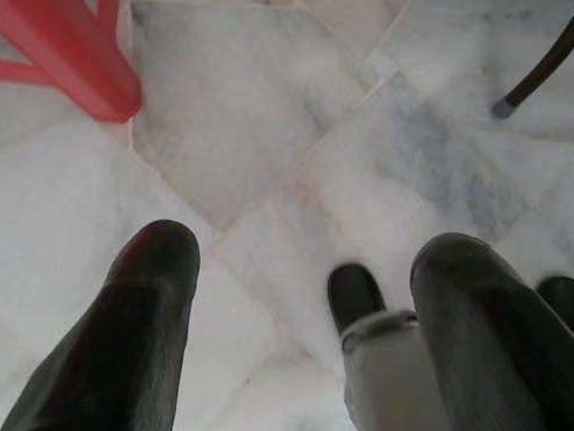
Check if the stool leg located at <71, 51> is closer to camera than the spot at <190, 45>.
Yep

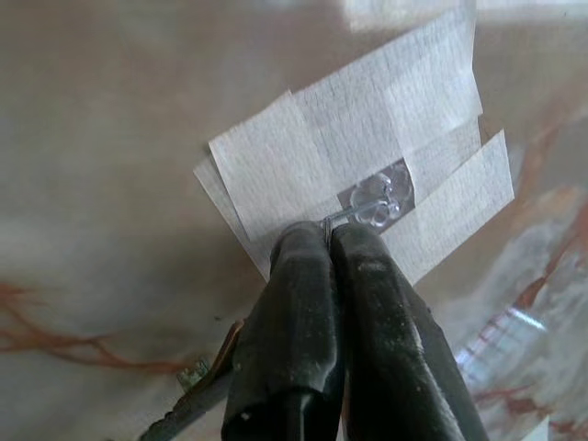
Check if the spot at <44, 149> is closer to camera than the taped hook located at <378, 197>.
Yep

